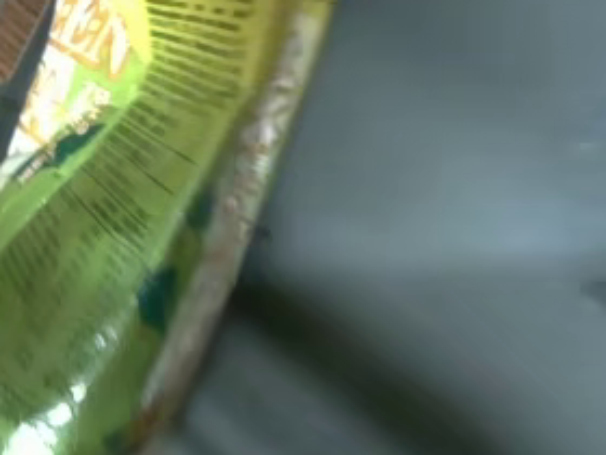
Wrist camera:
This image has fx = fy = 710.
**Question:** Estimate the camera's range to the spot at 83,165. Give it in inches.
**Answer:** Approx. 4.6 inches

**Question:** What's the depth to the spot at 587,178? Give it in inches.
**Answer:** Approx. 5.5 inches

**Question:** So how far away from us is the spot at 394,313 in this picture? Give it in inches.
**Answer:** Approx. 5.9 inches

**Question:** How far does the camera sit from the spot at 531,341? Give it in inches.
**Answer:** Approx. 5.7 inches

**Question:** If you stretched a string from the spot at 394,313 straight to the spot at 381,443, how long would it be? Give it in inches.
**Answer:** Approx. 1.1 inches

